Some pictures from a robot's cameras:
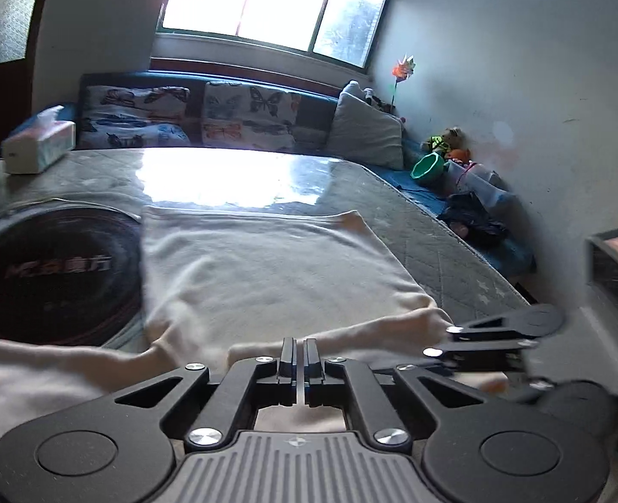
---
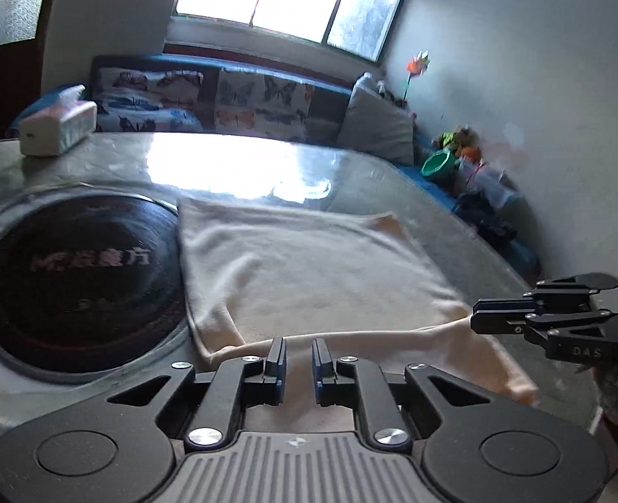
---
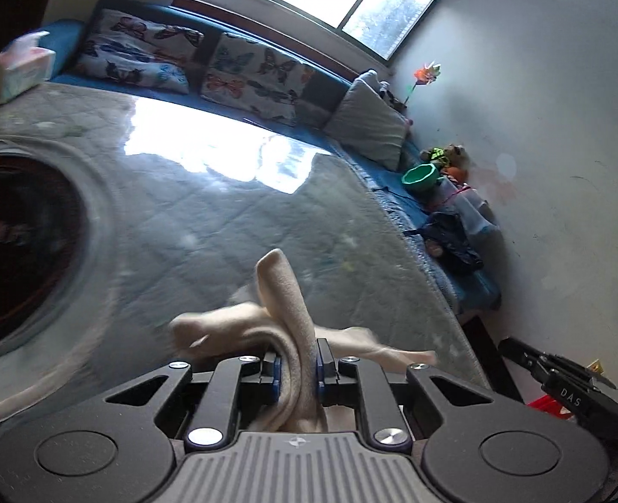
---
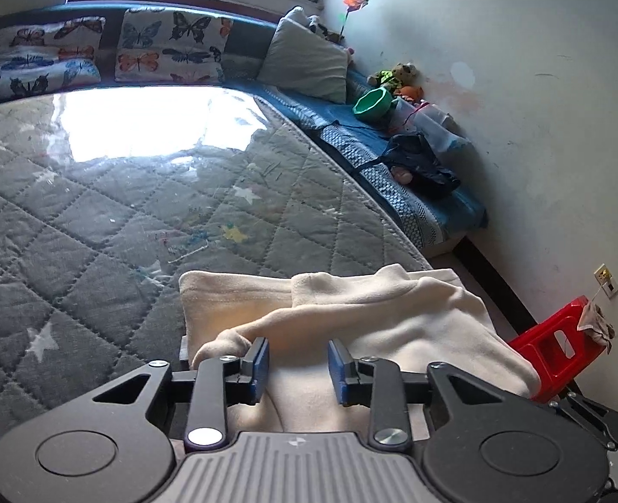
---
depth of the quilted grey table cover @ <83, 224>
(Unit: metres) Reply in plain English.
Measured from the camera, the quilted grey table cover @ <83, 224> is 0.2m away.
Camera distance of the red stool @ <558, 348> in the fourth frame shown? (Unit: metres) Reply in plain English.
Measured from the camera, the red stool @ <558, 348> in the fourth frame shown is 1.1m away.
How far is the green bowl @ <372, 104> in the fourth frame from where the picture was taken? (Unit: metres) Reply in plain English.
The photo places the green bowl @ <372, 104> in the fourth frame at a depth of 1.9m.
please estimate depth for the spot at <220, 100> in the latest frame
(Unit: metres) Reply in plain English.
The estimated depth of the spot at <220, 100> in the latest frame from the camera is 0.5m.
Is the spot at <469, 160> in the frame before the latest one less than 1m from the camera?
no
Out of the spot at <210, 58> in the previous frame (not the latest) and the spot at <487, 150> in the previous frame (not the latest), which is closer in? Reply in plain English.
Weighing the spot at <210, 58> in the previous frame (not the latest) against the spot at <487, 150> in the previous frame (not the latest) for camera distance, the nearer is the spot at <210, 58> in the previous frame (not the latest).
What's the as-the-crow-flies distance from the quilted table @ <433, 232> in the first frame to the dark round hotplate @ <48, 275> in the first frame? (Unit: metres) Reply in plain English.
Measured in 3D, the distance from the quilted table @ <433, 232> in the first frame to the dark round hotplate @ <48, 275> in the first frame is 0.6m.
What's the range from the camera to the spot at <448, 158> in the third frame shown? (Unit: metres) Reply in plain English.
Along the camera's viewing axis, the spot at <448, 158> in the third frame shown is 2.2m out.
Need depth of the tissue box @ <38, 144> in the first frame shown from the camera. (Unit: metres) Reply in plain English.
Seen from the camera, the tissue box @ <38, 144> in the first frame shown lies at a depth of 0.3m.
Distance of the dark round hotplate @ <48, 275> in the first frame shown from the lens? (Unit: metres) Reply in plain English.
The z-distance from the camera to the dark round hotplate @ <48, 275> in the first frame shown is 0.2m.
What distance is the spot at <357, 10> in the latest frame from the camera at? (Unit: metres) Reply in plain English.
Looking through the camera, the spot at <357, 10> in the latest frame is about 2.1m away.
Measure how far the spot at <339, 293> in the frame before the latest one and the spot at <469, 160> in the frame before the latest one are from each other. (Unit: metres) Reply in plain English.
From the spot at <339, 293> in the frame before the latest one to the spot at <469, 160> in the frame before the latest one it is 2.2m.
